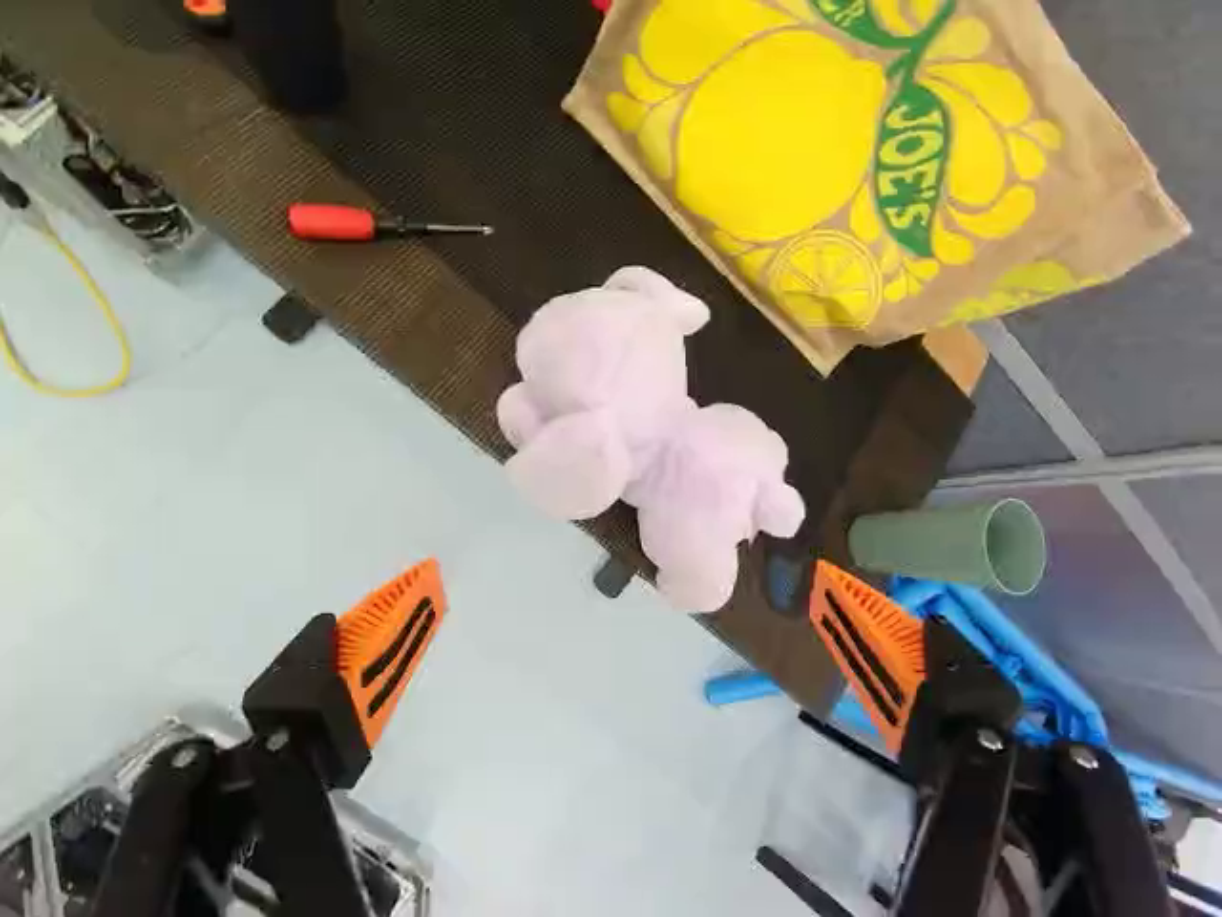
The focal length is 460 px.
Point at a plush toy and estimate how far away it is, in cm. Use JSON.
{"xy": [606, 365], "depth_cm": 27.4}
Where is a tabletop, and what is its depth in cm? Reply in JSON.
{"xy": [457, 316], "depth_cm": 41.9}
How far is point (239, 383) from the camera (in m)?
0.858
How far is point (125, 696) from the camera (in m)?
0.748
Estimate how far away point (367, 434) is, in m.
0.921
